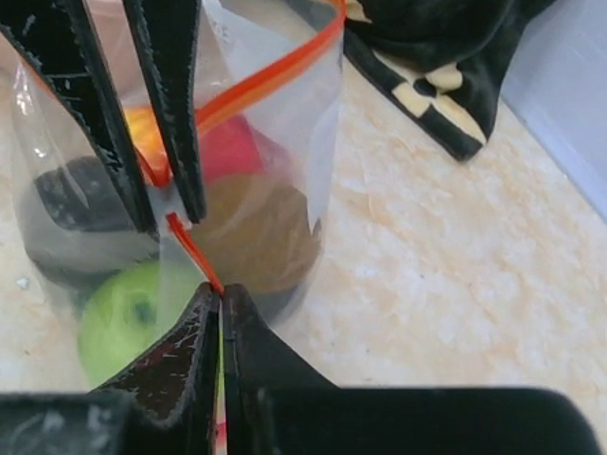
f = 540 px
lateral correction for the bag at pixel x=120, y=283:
Left.
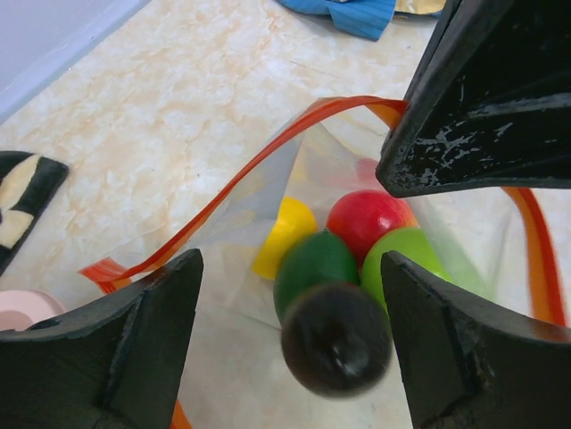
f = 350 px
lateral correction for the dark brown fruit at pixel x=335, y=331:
Right.
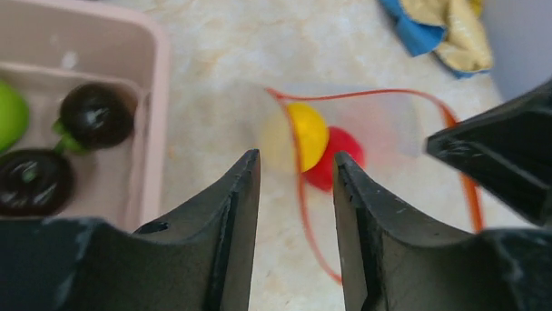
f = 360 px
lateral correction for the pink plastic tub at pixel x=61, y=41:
Left.
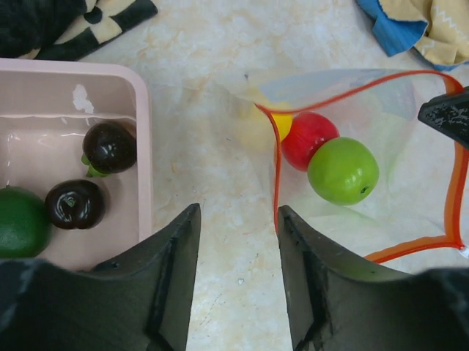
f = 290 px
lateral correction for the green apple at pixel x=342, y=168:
Right.
